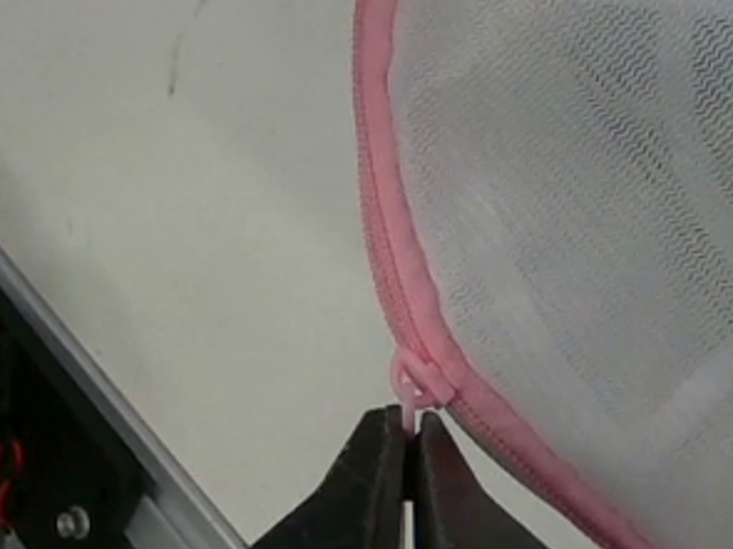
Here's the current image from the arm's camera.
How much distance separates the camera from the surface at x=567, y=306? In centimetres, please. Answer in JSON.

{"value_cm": 13.3}

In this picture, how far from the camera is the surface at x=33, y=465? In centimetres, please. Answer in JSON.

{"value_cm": 41.2}

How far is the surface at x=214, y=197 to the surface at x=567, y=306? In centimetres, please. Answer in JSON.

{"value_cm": 24.7}

